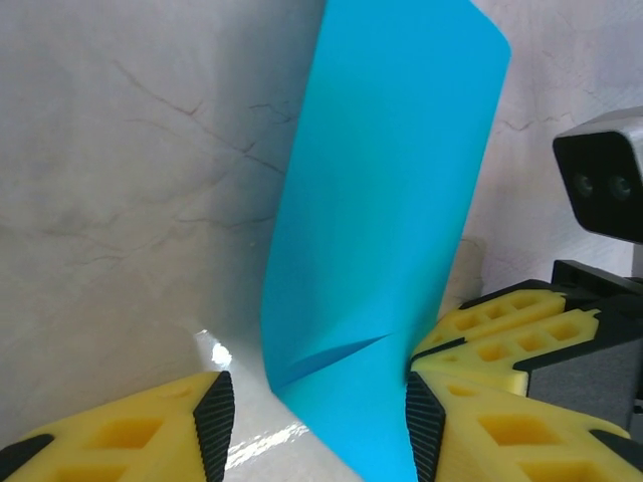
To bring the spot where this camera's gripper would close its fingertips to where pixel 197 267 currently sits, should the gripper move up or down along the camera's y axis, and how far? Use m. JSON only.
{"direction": "up", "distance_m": 0.029}

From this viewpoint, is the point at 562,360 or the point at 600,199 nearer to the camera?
the point at 562,360

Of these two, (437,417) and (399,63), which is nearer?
(437,417)

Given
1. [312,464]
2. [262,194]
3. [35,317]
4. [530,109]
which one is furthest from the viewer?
[530,109]

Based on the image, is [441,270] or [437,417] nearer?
[437,417]

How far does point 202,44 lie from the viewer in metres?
0.08

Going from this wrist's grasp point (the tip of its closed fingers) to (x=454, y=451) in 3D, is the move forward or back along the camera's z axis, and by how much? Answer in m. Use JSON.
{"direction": "back", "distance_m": 0.028}

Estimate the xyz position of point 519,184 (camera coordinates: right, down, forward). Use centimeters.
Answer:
(9.4, -2.7, 18.0)

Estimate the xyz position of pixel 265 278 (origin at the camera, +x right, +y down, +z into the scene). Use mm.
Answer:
(-13, 9, 102)

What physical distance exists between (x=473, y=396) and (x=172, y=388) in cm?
5.9

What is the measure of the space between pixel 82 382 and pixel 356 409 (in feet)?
0.28

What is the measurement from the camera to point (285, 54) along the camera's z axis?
0.09 m

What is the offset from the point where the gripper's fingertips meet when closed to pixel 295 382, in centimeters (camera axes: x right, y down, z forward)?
(-0.7, 0.6, 2.3)

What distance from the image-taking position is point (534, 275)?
0.715ft

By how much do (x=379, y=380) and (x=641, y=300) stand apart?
0.09 meters

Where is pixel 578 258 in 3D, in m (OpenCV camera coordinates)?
(0.174, 0.011, 0.259)

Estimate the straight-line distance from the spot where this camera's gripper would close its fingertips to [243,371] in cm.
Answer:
2.4

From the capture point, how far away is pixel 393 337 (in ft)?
0.45

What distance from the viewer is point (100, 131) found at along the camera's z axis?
0.07 m

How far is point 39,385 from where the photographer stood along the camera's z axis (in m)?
0.07

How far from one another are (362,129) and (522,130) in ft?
0.33

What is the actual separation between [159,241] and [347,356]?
0.07m

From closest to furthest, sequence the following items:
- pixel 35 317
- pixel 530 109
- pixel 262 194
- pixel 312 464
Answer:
pixel 35 317, pixel 262 194, pixel 312 464, pixel 530 109

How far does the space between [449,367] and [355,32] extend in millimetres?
106

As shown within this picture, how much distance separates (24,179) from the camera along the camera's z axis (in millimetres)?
66

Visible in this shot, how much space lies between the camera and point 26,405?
0.07 meters

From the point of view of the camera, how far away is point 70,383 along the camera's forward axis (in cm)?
7.8
